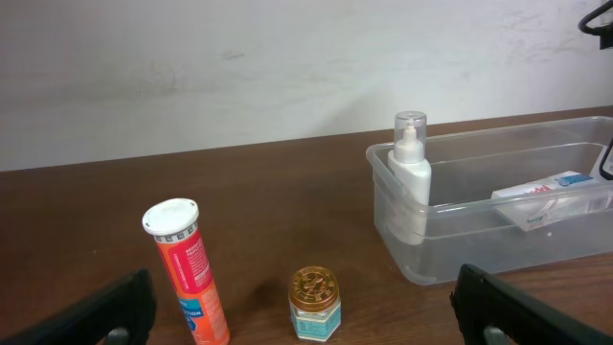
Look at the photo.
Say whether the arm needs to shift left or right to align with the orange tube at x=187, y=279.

Hmm, left.

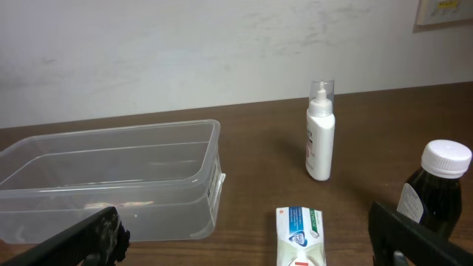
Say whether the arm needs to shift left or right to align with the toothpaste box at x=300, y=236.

Hmm, right.

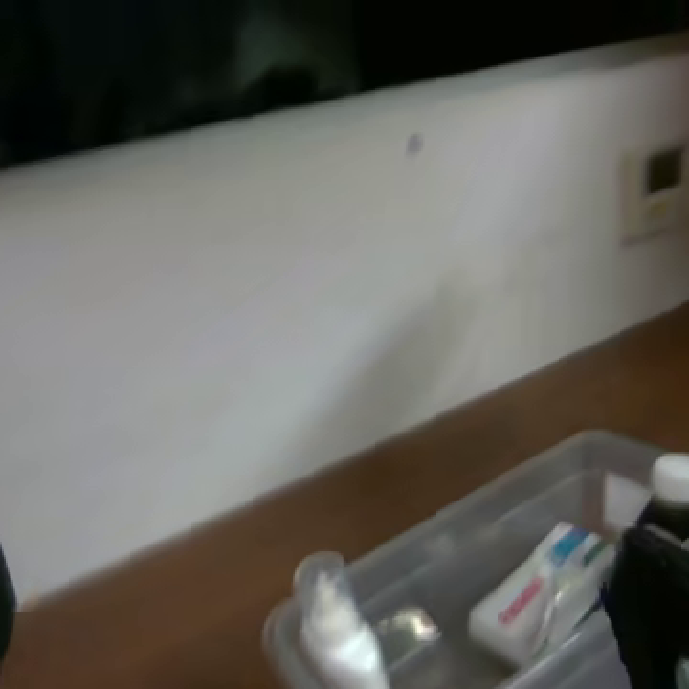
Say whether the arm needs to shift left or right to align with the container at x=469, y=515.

Hmm, right.

